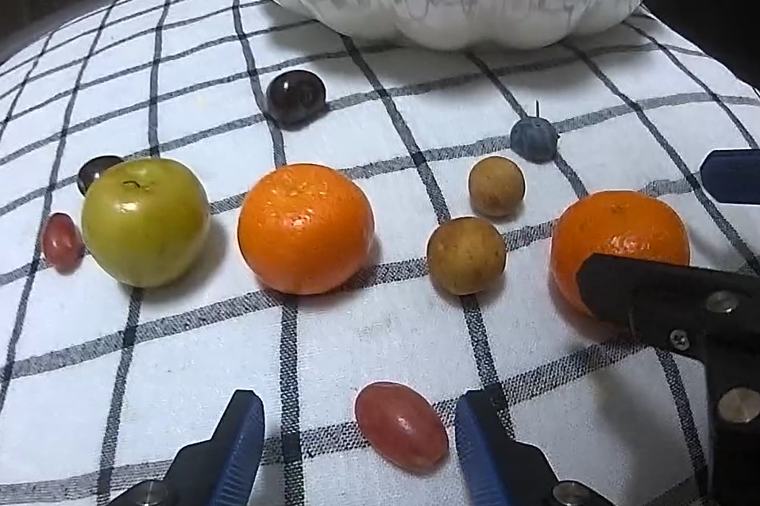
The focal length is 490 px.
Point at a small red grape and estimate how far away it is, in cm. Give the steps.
Location: (399, 425)
Edges: (363, 388), (441, 465)
Apparent span = √((441 − 363)² + (465 − 388)²) = 110 px
Actual span ≈ 3.0 cm
Depth = focal length × actual span / apparent span = 490 × 3.0 / 110 = 13.4 cm
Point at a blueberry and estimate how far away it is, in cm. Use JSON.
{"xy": [531, 136], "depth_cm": 19.2}
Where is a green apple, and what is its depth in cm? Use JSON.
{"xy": [145, 234], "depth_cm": 15.0}
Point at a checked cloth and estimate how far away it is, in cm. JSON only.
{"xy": [46, 373], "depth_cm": 15.8}
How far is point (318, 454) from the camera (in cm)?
13.5
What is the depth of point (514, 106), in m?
0.220
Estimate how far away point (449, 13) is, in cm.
19.5
